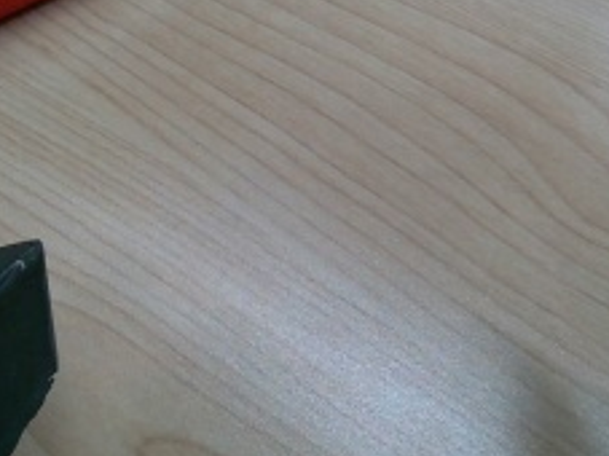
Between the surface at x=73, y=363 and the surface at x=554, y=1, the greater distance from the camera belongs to the surface at x=554, y=1.
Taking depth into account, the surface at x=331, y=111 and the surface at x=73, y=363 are 8.4 centimeters apart.
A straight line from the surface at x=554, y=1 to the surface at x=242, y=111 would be 9.7 centimeters long.
